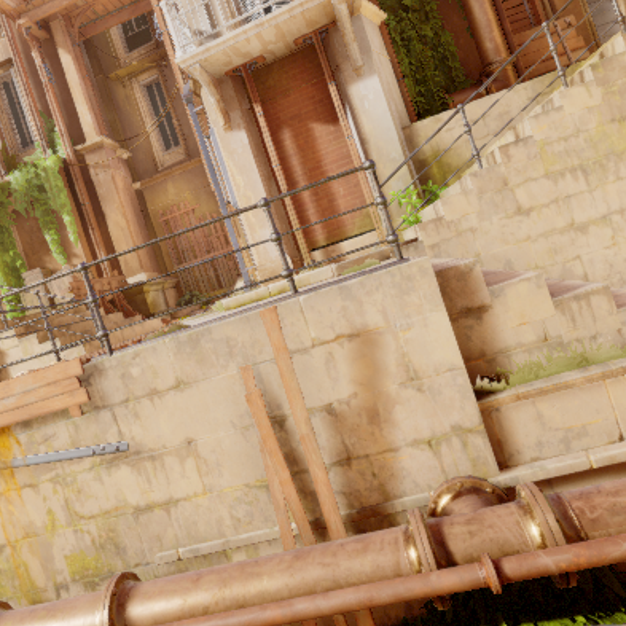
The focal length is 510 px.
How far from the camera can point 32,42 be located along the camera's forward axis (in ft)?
45.8

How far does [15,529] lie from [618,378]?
238 inches

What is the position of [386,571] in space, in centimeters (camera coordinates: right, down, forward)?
(54, 201, 423)

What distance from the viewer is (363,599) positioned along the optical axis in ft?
13.0

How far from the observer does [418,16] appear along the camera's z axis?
11.4 metres

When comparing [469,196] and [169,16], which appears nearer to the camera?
[469,196]

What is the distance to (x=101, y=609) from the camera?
4.43m

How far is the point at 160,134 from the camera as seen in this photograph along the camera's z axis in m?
16.4

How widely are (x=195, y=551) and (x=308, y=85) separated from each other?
868cm

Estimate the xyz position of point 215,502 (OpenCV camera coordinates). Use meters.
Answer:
(-0.98, 1.85, 5.03)

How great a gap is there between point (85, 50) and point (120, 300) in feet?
29.5

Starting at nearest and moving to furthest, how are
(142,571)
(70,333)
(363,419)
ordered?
(363,419) → (142,571) → (70,333)

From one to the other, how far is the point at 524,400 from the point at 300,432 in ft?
6.60

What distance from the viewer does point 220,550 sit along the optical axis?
505cm

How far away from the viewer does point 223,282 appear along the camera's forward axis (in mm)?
15997

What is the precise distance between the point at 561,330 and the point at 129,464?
4.26 m

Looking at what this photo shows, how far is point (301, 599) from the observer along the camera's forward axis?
4072 mm

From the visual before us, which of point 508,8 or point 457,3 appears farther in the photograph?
point 508,8

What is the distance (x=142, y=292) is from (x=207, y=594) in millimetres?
10459

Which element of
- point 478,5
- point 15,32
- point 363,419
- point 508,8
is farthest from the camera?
point 15,32

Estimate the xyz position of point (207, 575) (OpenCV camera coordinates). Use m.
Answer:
(-0.95, 2.30, 4.54)

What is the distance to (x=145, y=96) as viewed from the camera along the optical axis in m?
16.2

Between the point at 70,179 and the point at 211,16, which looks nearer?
the point at 211,16
